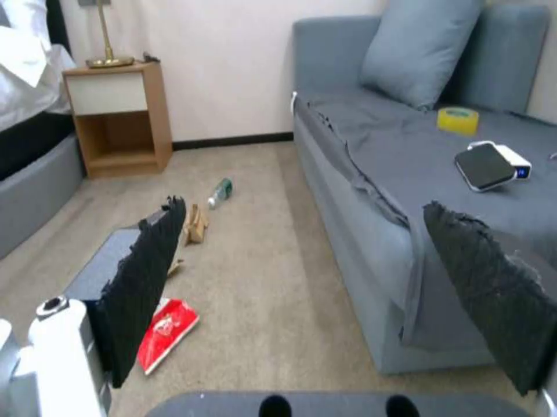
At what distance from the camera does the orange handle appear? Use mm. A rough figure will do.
orange handle not visible
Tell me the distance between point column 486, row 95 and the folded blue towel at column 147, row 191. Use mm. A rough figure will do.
not found
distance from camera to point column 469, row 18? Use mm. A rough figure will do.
1048
